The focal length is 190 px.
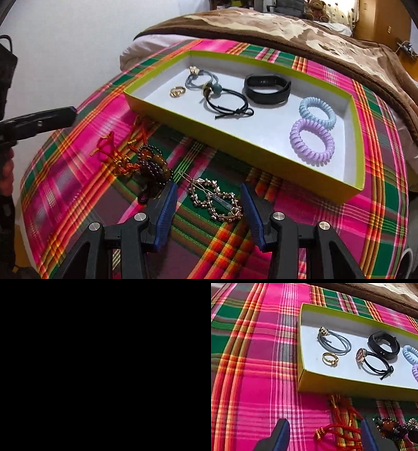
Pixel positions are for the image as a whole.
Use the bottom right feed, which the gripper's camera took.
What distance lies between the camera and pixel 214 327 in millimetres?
233

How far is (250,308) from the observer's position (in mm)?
291

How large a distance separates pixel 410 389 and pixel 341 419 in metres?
0.10

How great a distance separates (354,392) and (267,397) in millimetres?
99

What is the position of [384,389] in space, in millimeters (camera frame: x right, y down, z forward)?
(84, 27, 211)

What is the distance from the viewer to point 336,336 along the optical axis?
0.30 metres

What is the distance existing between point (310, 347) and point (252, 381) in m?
0.10

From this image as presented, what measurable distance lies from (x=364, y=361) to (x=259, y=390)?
0.15 m

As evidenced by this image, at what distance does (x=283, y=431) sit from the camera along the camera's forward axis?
0.10m

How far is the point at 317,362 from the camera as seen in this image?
245 millimetres

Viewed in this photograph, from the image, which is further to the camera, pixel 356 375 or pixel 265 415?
pixel 356 375

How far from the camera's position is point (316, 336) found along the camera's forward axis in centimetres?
28.3

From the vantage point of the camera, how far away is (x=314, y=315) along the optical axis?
0.978ft

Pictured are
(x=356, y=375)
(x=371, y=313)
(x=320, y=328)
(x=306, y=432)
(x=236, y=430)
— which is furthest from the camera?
(x=371, y=313)

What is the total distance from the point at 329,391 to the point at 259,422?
8.3cm

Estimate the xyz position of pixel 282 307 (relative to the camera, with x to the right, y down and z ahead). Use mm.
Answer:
(-57, -107, 319)

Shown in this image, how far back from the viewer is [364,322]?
31.7 cm

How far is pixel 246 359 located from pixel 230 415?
0.08 meters

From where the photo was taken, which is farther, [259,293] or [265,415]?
[259,293]

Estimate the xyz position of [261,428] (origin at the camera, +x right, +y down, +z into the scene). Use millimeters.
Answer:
(-50, 57, 164)

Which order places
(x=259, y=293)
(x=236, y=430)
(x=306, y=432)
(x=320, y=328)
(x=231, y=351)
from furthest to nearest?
(x=259, y=293)
(x=320, y=328)
(x=231, y=351)
(x=306, y=432)
(x=236, y=430)

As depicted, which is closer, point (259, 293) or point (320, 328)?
point (320, 328)

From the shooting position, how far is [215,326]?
0.23 meters
